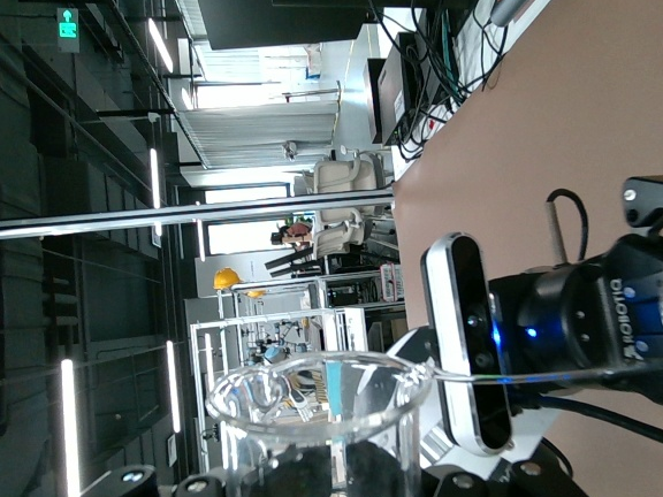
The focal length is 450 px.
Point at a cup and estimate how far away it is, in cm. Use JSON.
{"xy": [320, 434], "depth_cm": 9.1}
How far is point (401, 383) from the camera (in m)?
0.122
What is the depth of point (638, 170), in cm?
42.5
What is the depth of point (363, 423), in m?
0.093
